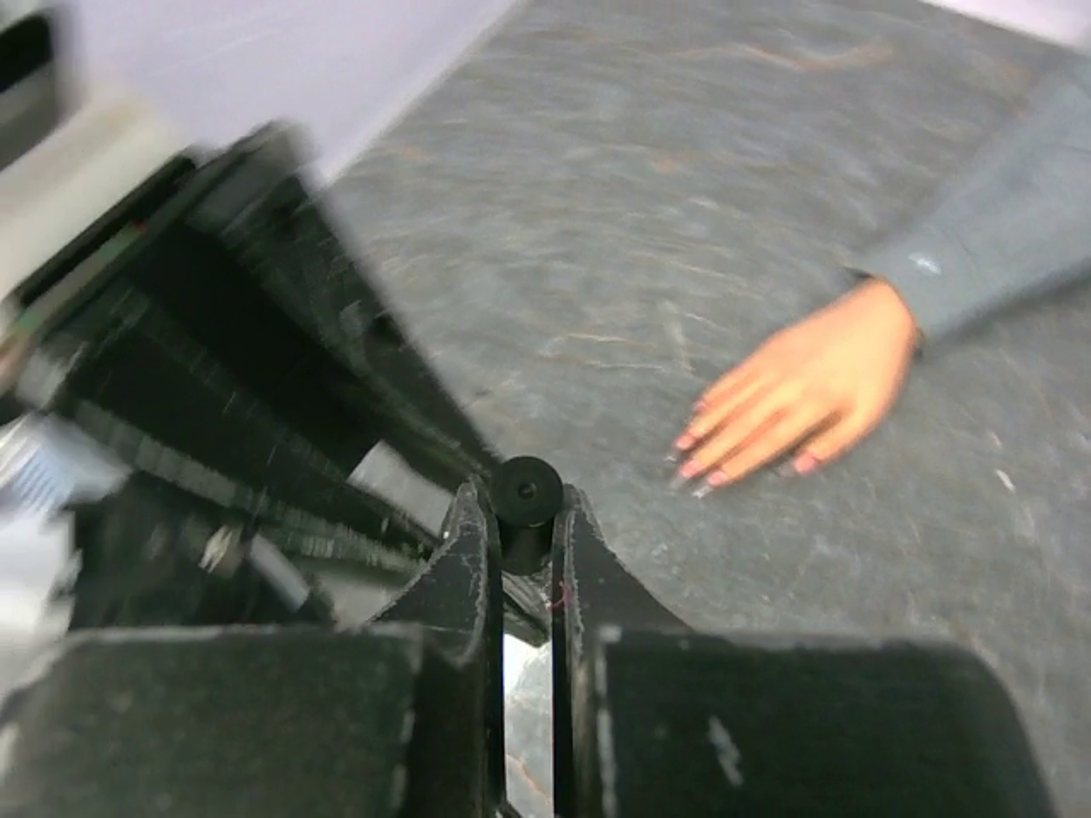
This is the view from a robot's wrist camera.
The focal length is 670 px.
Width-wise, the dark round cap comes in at 1.4 centimetres.
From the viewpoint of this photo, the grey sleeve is 42.2 centimetres away.
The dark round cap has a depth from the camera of 13.0 centimetres.
